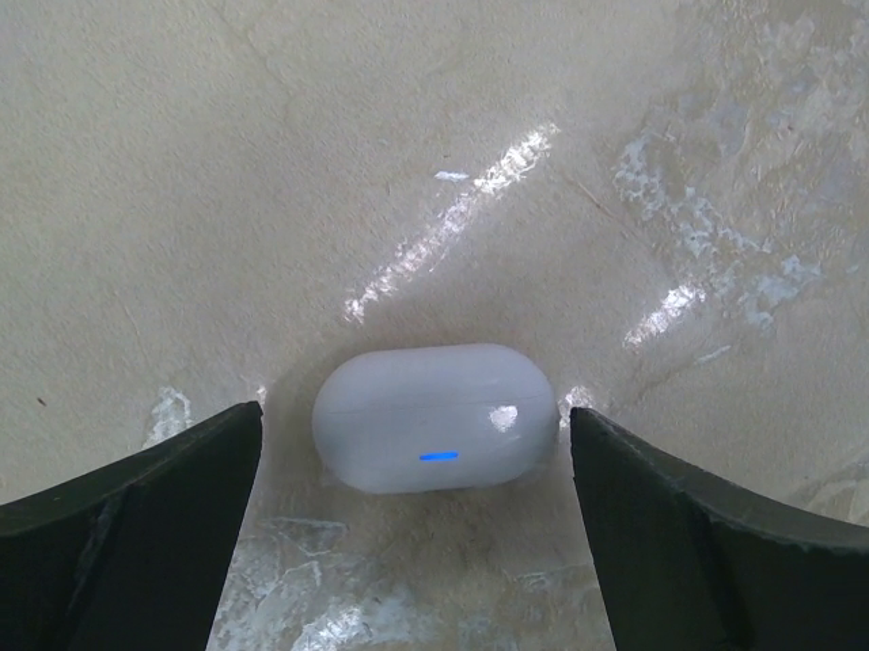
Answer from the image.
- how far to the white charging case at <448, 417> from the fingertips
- 1.4 cm
